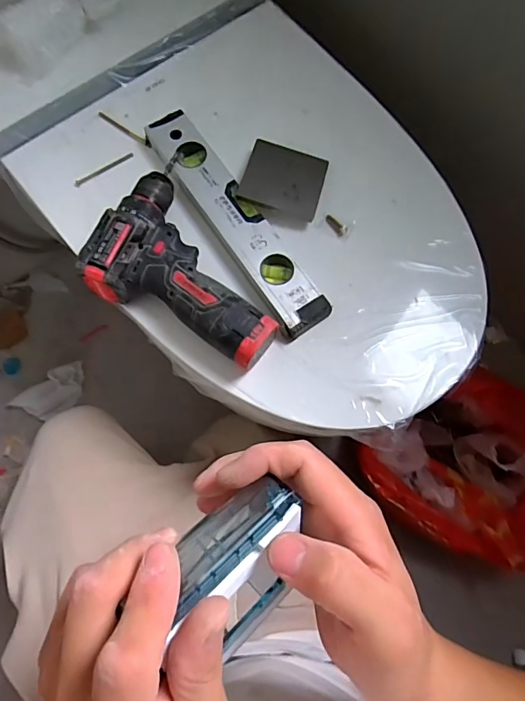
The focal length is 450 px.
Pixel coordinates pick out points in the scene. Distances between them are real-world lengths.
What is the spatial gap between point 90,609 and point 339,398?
302mm

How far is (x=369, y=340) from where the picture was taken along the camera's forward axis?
46.2cm

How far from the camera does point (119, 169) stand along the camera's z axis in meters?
0.51

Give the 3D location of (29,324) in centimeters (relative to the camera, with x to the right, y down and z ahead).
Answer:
(-46.8, -5.2, 91.2)

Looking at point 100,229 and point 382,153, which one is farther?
point 382,153

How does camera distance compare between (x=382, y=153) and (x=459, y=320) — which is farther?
(x=382, y=153)

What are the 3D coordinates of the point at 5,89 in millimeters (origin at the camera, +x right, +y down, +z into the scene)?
(-296, -300, 522)

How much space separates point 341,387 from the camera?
0.45m

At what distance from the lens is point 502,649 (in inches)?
29.45

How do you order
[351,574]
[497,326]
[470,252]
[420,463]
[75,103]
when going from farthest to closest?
1. [497,326]
2. [420,463]
3. [75,103]
4. [470,252]
5. [351,574]

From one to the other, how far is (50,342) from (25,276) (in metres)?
0.15

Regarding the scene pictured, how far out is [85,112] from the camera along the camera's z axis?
533 millimetres

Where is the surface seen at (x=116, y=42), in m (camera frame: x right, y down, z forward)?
(-0.179, -0.379, 0.559)

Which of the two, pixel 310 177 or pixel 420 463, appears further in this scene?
pixel 420 463

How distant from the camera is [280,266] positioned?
0.46m

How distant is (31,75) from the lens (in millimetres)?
519

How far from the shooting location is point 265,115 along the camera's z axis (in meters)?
0.54

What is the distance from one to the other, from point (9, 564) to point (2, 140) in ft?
1.57

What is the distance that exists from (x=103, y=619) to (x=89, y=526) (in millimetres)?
342

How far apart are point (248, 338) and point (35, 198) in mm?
299

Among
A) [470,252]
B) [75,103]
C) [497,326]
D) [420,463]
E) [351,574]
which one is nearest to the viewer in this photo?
[351,574]

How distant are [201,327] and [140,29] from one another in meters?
0.42

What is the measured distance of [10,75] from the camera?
1.710 feet
